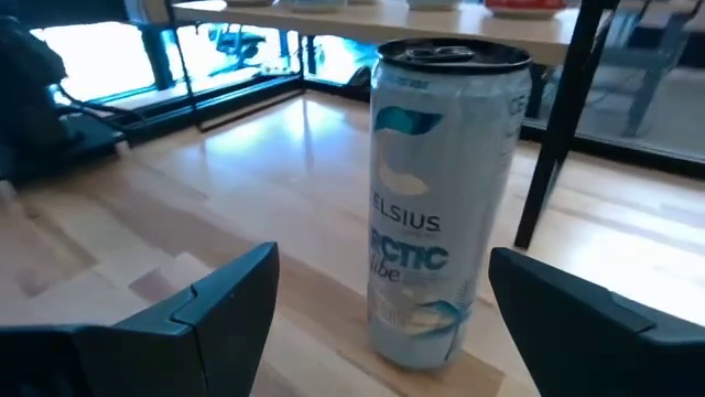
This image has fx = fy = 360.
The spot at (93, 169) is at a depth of 38.8 centimetres.
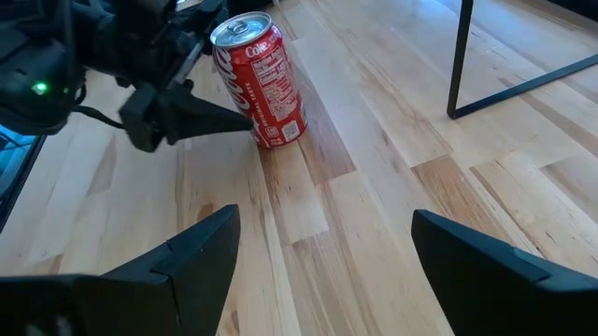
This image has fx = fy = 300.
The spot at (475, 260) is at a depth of 7.5 centimetres.
